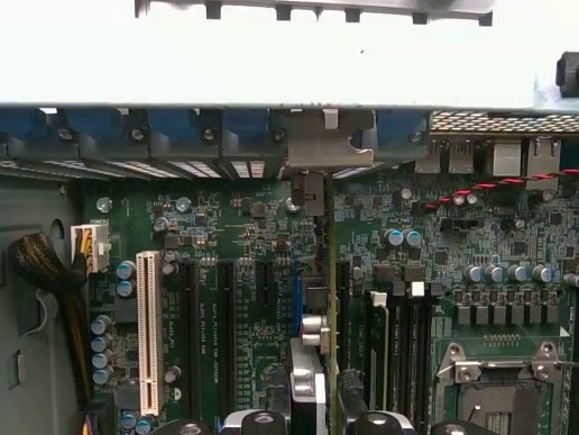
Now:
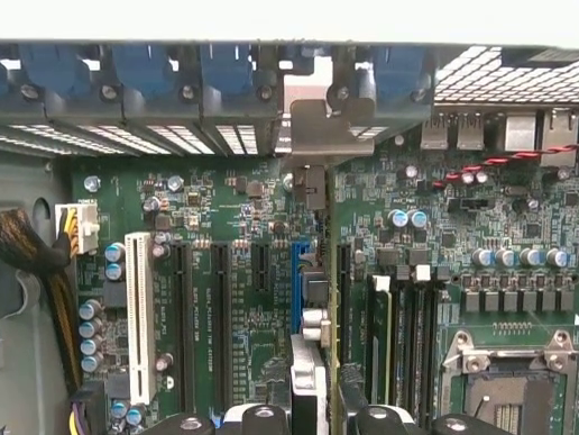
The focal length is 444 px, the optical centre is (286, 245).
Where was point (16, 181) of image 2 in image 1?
[35, 205]
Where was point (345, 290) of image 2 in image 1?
[344, 304]
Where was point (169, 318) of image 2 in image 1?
[177, 332]
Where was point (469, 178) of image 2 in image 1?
[460, 200]
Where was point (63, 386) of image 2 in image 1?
[75, 398]
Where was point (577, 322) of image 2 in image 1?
[562, 333]
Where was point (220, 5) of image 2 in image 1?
[249, 75]
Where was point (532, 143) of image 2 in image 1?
[518, 168]
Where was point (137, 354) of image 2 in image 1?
[147, 367]
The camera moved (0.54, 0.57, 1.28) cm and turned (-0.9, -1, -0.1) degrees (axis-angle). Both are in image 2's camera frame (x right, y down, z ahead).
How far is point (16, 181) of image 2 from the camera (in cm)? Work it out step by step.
In image 1: (35, 205)
Lens distortion: small
With the camera's turn undone = (35, 205) rotated by (0.9, 1, 0.1) degrees = (45, 198)
Disparity in x = 45 - 16 = 29 px
Pixels from centre = 45 - 286 = -241 px
Depth = (focal length * move right - pixels from centre * move ahead) / disparity = (444 * 0.54 - (-241) * 1.28) / 29 = (239.76 - (-308.48)) / 29 = 548.24 / 29 = 18.9 cm
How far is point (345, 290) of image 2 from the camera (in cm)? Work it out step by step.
In image 1: (344, 304)
Lens distortion: small
With the camera's turn undone = (344, 304) rotated by (0.9, 1, 0.1) degrees = (352, 297)
Disparity in x = 352 - 345 = 7 px, too small to triangulate
Depth by eye: about 22.9 cm
